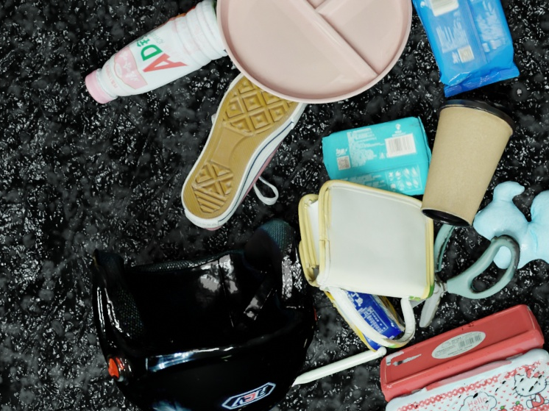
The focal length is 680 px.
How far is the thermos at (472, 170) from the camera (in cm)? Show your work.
Edges: (484, 102), (432, 218)
True size across the line of sight ≈ 14.6 cm
Apparent size = √((484 − 432)² + (218 − 102)²) = 127 px
Depth = focal length × true size ÷ apparent size = 680 × 14.6 ÷ 127 = 78.2 cm
